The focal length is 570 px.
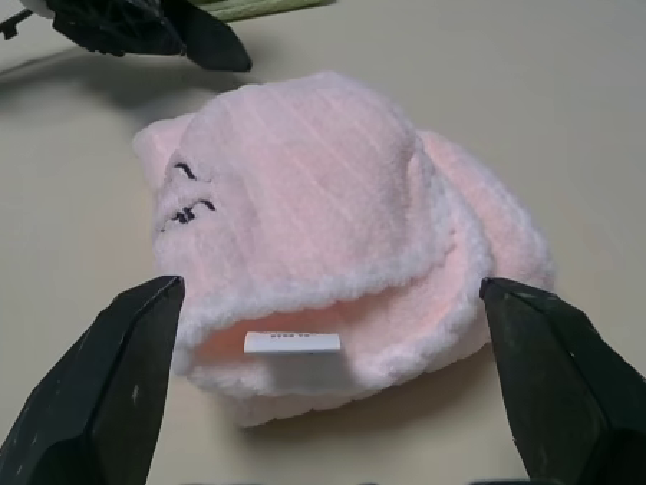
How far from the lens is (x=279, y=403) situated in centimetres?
16.9

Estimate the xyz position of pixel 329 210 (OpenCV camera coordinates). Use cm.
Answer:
(0.2, -1.0, 18.3)

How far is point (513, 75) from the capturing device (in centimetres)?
36.9

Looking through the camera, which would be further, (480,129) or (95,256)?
(480,129)

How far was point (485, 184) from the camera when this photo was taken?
7.50 inches

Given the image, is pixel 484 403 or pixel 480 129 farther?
pixel 480 129

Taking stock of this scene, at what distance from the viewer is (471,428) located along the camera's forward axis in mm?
178

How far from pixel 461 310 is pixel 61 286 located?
15.7 centimetres

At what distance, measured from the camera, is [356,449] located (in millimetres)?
171

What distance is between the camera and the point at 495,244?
0.178 metres

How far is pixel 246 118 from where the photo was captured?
22.1 centimetres

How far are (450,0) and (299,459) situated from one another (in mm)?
423

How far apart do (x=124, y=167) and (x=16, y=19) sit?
0.883 ft

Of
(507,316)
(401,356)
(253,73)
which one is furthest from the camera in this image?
(253,73)

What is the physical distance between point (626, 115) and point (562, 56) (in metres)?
0.082

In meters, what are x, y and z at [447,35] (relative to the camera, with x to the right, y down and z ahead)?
(0.089, -0.150, 0.420)

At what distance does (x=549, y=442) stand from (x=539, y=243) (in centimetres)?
9.4

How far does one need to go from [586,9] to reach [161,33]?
0.338 metres

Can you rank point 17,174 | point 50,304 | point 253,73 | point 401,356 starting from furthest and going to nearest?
1. point 253,73
2. point 17,174
3. point 50,304
4. point 401,356

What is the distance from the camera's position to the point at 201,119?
0.742 feet

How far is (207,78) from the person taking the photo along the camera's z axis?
373mm

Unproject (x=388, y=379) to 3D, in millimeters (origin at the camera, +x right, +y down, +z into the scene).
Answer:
(18, 39, 161)
